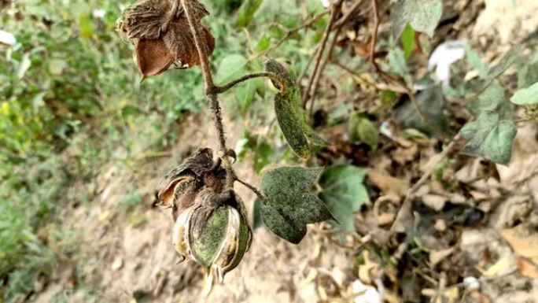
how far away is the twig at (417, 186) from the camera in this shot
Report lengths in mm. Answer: 528 mm
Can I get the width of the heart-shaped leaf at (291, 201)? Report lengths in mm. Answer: 32 mm
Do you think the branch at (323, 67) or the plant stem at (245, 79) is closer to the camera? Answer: The plant stem
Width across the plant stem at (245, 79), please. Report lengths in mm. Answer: 2 mm
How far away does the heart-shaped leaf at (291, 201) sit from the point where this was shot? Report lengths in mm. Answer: 363 mm
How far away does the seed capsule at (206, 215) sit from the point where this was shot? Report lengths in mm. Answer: 311 mm
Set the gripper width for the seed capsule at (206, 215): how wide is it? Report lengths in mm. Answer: 32 mm
